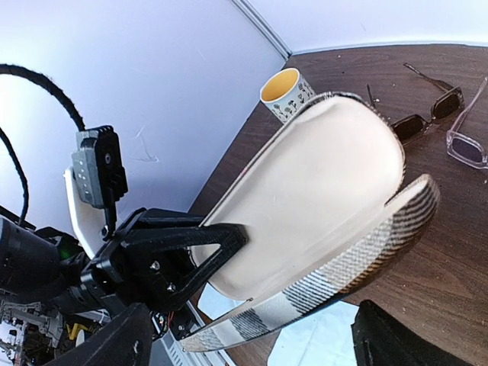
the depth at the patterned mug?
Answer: approx. 41.8 centimeters
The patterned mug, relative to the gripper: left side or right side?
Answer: right
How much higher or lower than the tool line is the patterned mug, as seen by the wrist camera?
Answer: up 5.6 centimeters
